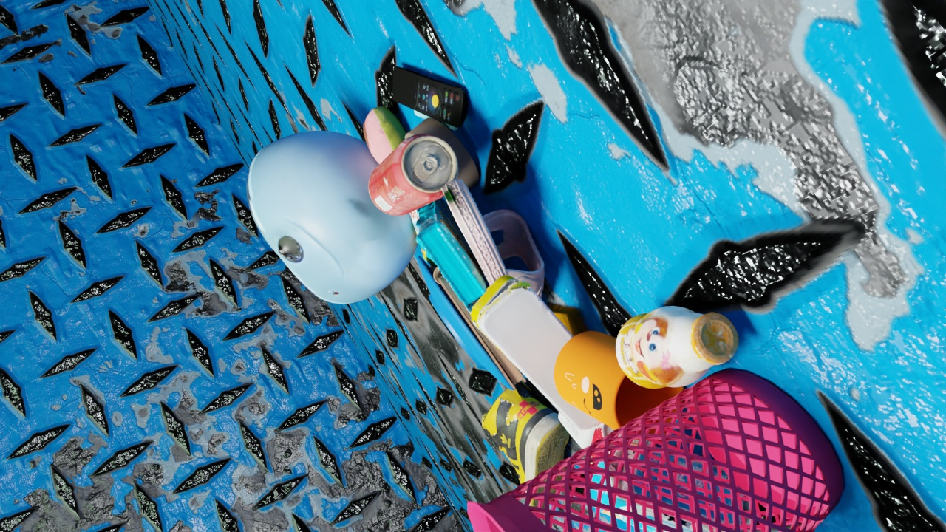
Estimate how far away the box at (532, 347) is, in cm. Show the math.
Opposite edges: (473, 303), (574, 407)
Real span parallel to the image plane: about 14.5 cm
Span in the image = sqrt((574 - 473)^2 + (407 - 303)^2) = 145 px
Focal length: about 680 px
Depth = focal length * real span / span in the image = 680 * 14.5 / 145 = 68.0 cm
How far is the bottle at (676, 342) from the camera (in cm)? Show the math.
Opposite edges: (615, 346), (738, 346)
Real span parallel to the image plane: about 9.4 cm
Span in the image = 738 - 615 = 123 px
Depth = focal length * real span / span in the image = 680 * 9.4 / 123 = 52.0 cm
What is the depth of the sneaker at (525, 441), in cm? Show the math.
Opposite edges: (502, 392), (552, 466)
Real span parallel to the image plane: about 13.3 cm
Span in the image = sqrt((552 - 502)^2 + (466 - 392)^2) = 89 px
Depth = focal length * real span / span in the image = 680 * 13.3 / 89 = 101.6 cm
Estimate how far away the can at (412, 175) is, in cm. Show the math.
Opposite edges: (378, 209), (447, 143)
Real span parallel to the image plane: about 10.2 cm
Span in the image = sqrt((447 - 378)^2 + (209 - 143)^2) = 95 px
Depth = focal length * real span / span in the image = 680 * 10.2 / 95 = 73.0 cm
